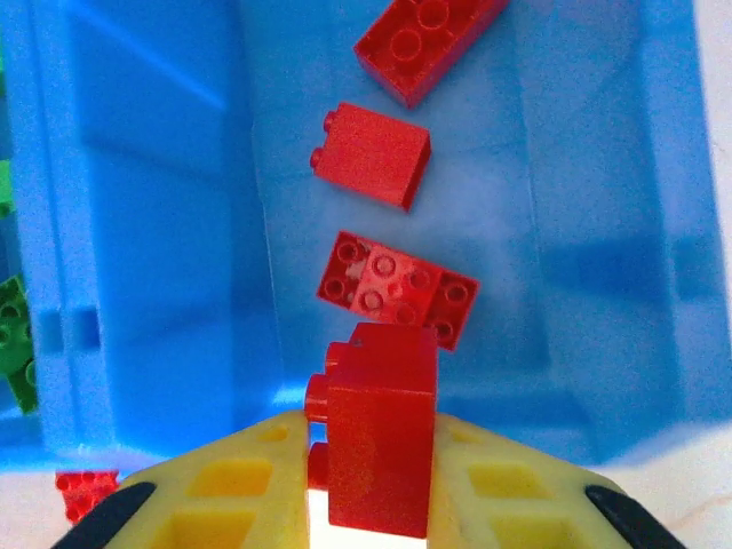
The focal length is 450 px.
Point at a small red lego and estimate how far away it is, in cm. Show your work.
Position in the image: (374, 154)
Edges: (357, 191), (385, 116)
Span in pixels = √((385 - 357)² + (191 - 116)²) = 80 px
True span ≈ 3.2 cm
Distance from the camera = focal length · true span / span in pixels = 450 · 3.2 / 80 = 18.0 cm
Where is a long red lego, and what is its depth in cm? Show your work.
Position in the image: (374, 280)
Edges: (328, 264), (467, 317)
Span in pixels = √((467 - 328)² + (317 - 264)²) = 149 px
True span ≈ 6.3 cm
Distance from the camera = focal length · true span / span in pixels = 450 · 6.3 / 149 = 19.0 cm
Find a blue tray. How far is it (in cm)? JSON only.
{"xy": [178, 223], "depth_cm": 15.1}
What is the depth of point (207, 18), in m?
0.185
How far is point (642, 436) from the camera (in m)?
0.110
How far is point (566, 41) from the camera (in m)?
0.137
